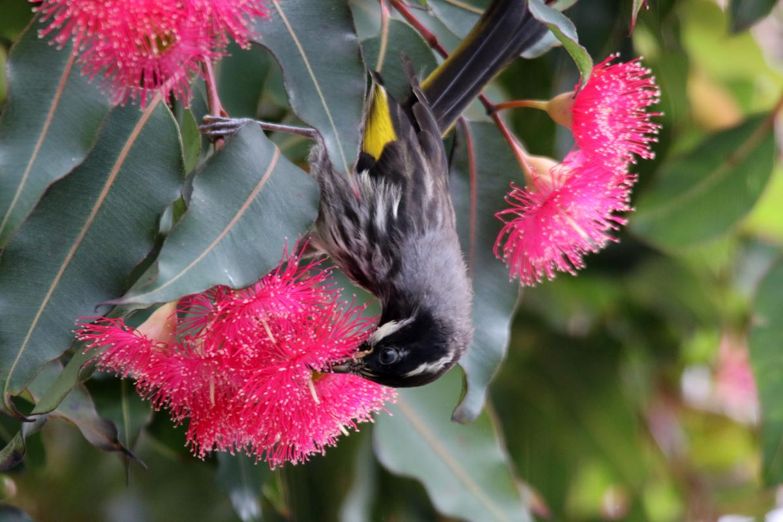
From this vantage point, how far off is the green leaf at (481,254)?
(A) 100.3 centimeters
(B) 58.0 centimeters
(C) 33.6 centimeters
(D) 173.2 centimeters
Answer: (C) 33.6 centimeters
